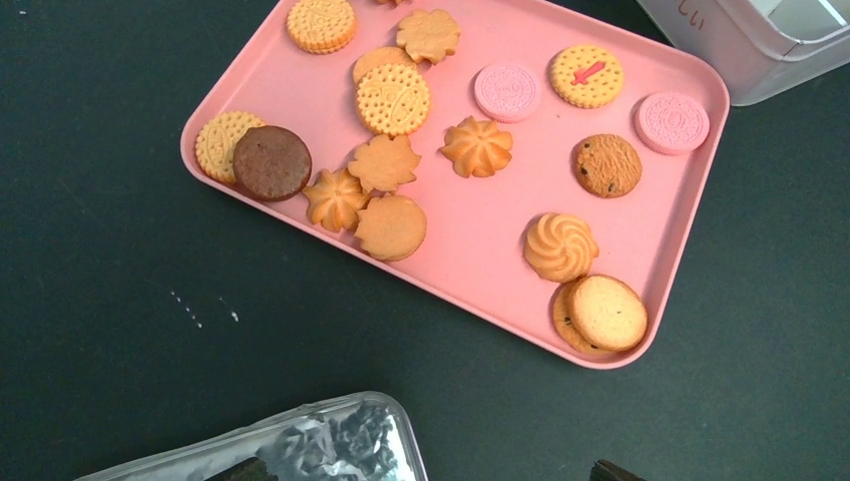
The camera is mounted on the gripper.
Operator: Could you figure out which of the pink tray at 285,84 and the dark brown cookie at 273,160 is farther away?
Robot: The pink tray, I'd say.
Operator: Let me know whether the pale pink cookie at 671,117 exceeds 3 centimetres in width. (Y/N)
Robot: Y
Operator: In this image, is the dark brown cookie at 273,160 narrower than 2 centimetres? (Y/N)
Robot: N
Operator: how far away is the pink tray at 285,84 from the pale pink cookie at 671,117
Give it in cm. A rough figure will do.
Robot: It's about 25 centimetres.
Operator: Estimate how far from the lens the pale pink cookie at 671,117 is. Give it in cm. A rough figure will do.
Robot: Estimated at 28 centimetres.
